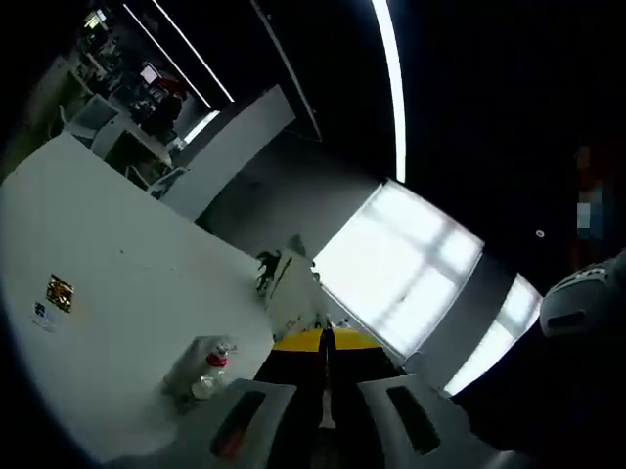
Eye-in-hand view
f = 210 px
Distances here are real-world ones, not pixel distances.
Q: From the spot at pixel (483, 300), how far is the spot at pixel (325, 239)? Round it.
A: I'd say 230 cm.
Q: Identify the one closer to the camera: the spot at pixel (472, 265) or the spot at pixel (415, 207).
A: The spot at pixel (472, 265) is the nearer one.
Q: Please tell me the depth of the spot at pixel (325, 239) as seen from the camera. Round it.
A: About 281 cm.
Q: If you stretched a string from the spot at pixel (387, 125) straight to the spot at pixel (400, 98), how long would it be? Round it.
A: Straight line: 96 cm.
